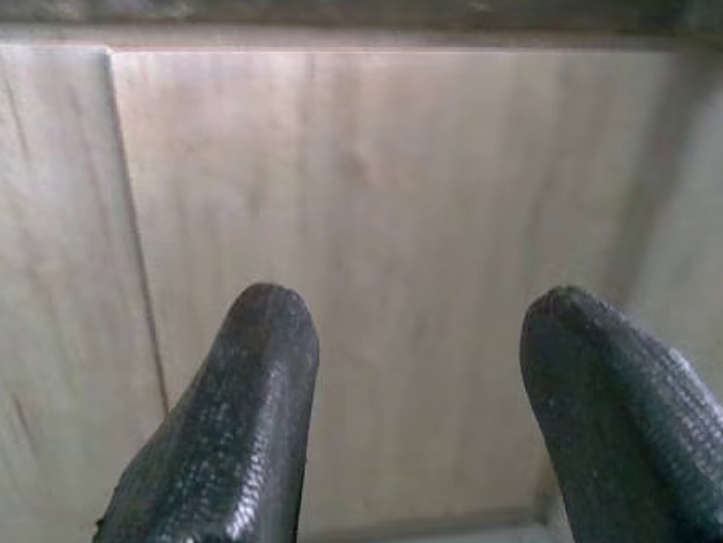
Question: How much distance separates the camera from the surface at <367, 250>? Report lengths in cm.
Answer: around 63.4cm

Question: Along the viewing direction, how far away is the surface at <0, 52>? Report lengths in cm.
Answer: around 48.0cm

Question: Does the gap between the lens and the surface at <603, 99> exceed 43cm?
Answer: yep

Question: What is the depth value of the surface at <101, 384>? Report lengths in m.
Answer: around 0.692m

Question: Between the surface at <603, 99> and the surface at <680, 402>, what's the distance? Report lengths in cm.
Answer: around 56.5cm

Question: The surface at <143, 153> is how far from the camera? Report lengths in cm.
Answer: around 54.0cm

